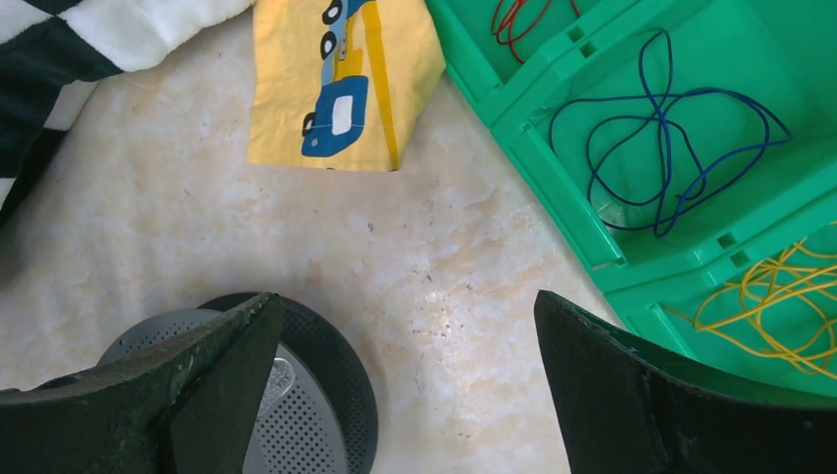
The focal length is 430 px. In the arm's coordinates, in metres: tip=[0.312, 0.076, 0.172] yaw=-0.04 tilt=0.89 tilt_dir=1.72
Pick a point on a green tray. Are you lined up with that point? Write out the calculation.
Green tray: pixel (553, 189)
Spot straight below the gripper: (459, 268)
Offset right in the image ≈ 0.060 m
Offset up in the image ≈ 0.050 m
Image right, in the arm's axes = (cos(yaw), sin(yaw)) = (cos(-0.04), sin(-0.04)) = (0.999, -0.040)
Image up, in the arm's axes = (-sin(yaw), cos(yaw)) = (0.040, 0.999)
Move = offset right · image right + offset up · image up = 0.060 · (0.999, -0.040) + 0.050 · (0.040, 0.999) = (0.062, 0.048) m
New position = tip + move = (0.312, 0.076) + (0.062, 0.048) = (0.374, 0.124) m
Distance to move = √(0.062² + 0.048²) = 0.078 m
Lined up (within 0.02 m)? 0.078 ≥ 0.02, so no
